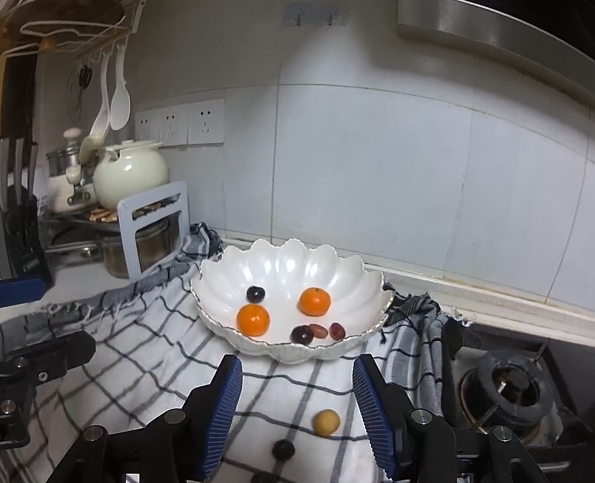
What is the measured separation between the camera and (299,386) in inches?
11.96

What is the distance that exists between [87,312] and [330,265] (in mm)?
435

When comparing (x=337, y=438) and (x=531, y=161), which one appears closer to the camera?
(x=337, y=438)

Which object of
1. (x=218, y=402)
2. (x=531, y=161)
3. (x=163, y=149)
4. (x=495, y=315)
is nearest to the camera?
(x=218, y=402)

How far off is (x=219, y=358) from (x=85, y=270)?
1.438 feet

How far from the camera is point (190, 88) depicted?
20.27 inches

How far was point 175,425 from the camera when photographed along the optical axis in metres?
0.06

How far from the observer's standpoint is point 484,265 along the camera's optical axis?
45.7cm

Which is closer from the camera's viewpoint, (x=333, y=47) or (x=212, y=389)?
(x=212, y=389)

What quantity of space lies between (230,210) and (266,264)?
0.512 feet

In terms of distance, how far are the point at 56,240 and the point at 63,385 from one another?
47.8 centimetres

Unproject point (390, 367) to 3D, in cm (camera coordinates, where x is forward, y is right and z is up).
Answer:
(31.7, 11.6, -15.1)

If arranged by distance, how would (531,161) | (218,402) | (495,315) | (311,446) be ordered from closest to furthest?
(218,402) → (311,446) → (531,161) → (495,315)

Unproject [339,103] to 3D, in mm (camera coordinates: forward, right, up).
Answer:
(451, 71, 239)

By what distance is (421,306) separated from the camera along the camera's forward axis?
0.41 meters

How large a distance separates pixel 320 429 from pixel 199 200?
1.678 ft

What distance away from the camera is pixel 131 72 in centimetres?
53.4

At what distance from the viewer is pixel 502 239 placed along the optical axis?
1.415 ft

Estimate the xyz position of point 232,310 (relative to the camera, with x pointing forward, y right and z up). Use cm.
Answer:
(41.3, -9.7, -10.2)

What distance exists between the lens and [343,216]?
0.52 metres

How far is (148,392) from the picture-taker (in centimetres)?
26.2

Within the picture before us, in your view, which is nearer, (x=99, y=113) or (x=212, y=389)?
(x=212, y=389)

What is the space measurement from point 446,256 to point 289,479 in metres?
0.44
